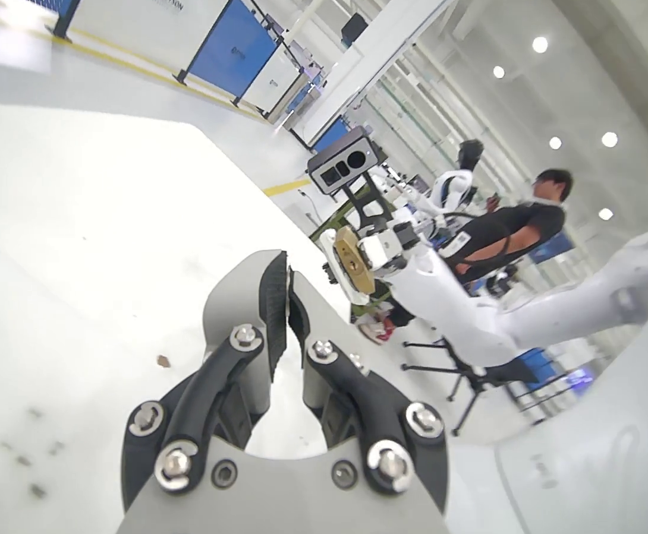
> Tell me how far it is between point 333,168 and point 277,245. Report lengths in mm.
The straight-line distance between point 333,168 and point 277,245 is 324 millimetres.
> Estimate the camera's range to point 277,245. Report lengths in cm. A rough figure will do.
From the lens, point 277,245 is about 61 centimetres away.
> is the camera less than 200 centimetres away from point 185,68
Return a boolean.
False
